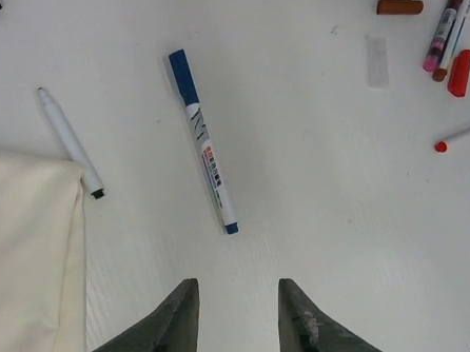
If a marble started at the brown cap @ (x=388, y=6) and rolled straight toward the right edge of the photo, would it cross the photo's centre line?
No
If the blue cap @ (x=177, y=59) and the white pen @ (x=55, y=115) were packed in a box in reverse order from how the photo shows them, which side would the white pen @ (x=55, y=115) be on, left or right?
Right
If the pink pen @ (x=449, y=17) is towed to the left on screen, is it being pulled toward the blue cap @ (x=177, y=59)?
Yes
When the gripper slides sideways to push the pink pen @ (x=449, y=17), which side of the gripper trails, right or left, from the camera's view?
Left
For a vector drawn from the red cap @ (x=461, y=71) to the white pen @ (x=55, y=115) in image coordinates, does its horizontal component point left or right?
Left
After rotating the photo 90 degrees counterclockwise, is the brown cap @ (x=388, y=6) higher or lower than the red cap @ (x=461, y=71)?
Lower
